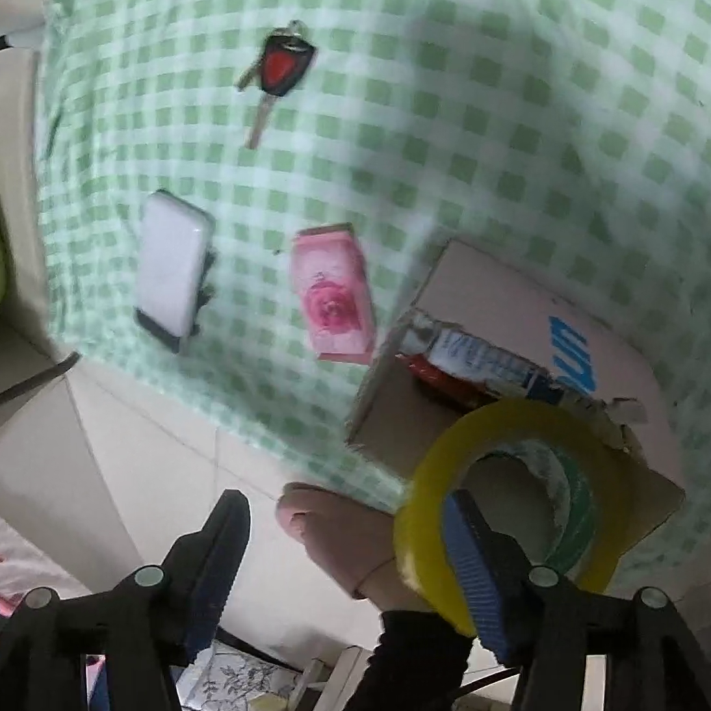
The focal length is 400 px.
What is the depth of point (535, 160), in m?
0.154
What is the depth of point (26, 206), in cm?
33.9
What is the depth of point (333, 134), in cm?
18.8
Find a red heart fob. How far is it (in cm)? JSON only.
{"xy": [281, 67], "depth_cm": 16.6}
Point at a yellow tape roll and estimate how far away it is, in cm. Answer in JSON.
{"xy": [515, 431], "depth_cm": 16.3}
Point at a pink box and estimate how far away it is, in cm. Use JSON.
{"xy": [333, 294], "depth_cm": 24.2}
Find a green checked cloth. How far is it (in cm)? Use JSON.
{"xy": [580, 125], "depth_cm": 13.1}
